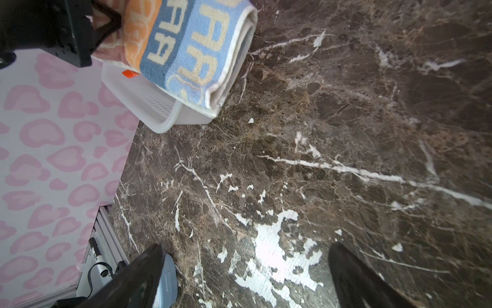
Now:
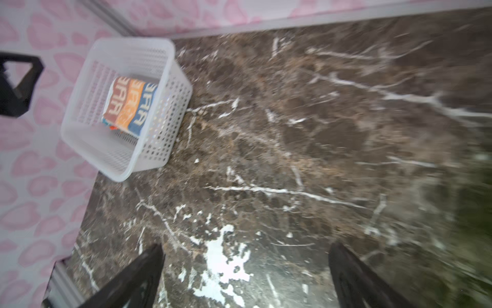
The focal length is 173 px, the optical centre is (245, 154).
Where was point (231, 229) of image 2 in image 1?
[295, 216]
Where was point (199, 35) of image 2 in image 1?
out of view
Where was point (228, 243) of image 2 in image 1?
[288, 234]
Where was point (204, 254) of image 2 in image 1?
[252, 239]
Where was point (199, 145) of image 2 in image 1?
[256, 101]
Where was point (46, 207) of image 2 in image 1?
[91, 154]
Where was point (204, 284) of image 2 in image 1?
[249, 274]
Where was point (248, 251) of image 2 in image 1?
[319, 252]
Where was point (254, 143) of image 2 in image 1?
[348, 101]
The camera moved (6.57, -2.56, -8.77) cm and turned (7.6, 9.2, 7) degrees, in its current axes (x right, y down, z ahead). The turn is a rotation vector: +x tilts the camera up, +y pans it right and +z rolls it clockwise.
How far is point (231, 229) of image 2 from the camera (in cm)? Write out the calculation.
In image 1: (295, 216)
Lens distortion: small, but non-square pixels can throw off triangulation
Depth by eye ≈ 31.5 cm
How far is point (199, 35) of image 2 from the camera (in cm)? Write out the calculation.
In image 1: out of view, so can't triangulate
Depth by eye ≈ 45.2 cm
